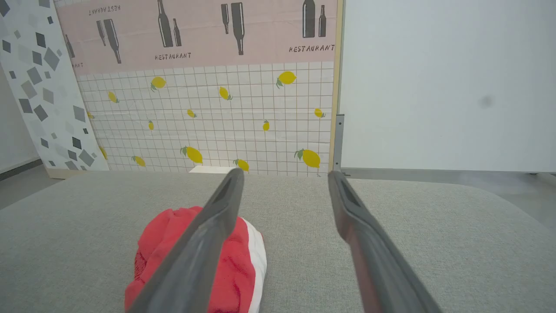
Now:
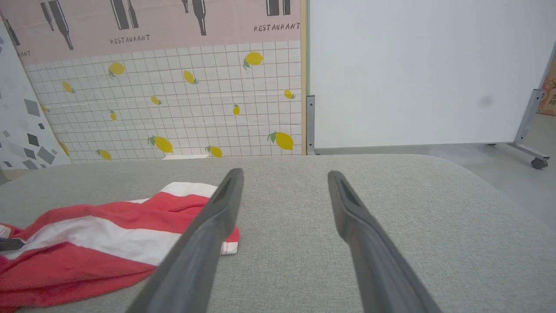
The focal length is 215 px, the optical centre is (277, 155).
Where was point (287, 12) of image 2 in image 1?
[323, 34]
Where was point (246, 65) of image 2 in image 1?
[278, 84]
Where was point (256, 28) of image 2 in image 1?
[291, 49]
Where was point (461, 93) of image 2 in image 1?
[501, 118]
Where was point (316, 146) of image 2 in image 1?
[342, 165]
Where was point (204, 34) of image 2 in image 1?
[241, 53]
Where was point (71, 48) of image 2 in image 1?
[119, 62]
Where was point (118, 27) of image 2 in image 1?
[163, 45]
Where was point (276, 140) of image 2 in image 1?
[303, 157]
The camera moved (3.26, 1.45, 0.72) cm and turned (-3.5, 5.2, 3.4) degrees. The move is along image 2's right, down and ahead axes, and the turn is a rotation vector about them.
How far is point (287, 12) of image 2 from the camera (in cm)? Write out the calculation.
Match in image 1: (323, 34)
Lens distortion: small
Without the rotation = (323, 34) rotated by (3.5, -5.2, -3.4) degrees = (296, 16)
Shift in x = 296 − 287 = 9 px, too small to triangulate
Estimated depth ≈ 77.5 cm
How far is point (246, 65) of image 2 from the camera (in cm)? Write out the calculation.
Match in image 1: (278, 84)
Lens distortion: small
Without the rotation = (278, 84) rotated by (3.5, -5.2, -3.4) degrees = (254, 69)
Shift in x = 254 − 246 = 8 px, too small to triangulate
Estimated depth ≈ 85.9 cm
